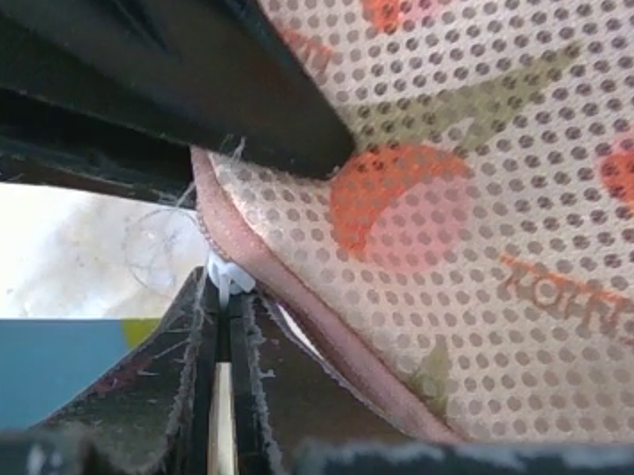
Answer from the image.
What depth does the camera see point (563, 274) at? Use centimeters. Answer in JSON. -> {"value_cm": 12.3}
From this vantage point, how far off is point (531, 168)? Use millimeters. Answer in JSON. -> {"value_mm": 125}
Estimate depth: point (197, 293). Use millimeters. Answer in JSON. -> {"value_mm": 124}
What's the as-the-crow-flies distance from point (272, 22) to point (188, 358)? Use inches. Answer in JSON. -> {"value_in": 2.6}
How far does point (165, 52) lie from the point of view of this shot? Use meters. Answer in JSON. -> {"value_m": 0.105}
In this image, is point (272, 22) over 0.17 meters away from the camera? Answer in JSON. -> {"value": false}
